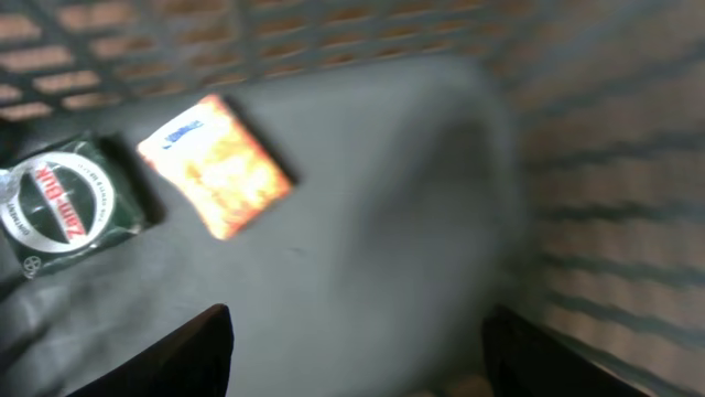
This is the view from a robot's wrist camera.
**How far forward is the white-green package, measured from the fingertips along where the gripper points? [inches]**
4.2 inches in the pointing direction.

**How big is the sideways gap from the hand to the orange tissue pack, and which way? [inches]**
From here, 3.5 inches to the left.

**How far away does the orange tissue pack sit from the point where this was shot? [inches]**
It's 8.2 inches away.

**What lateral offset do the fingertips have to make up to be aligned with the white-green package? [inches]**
From here, 6.3 inches to the left.

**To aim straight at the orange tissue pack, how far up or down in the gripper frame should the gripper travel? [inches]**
Go 0.2 inches up.

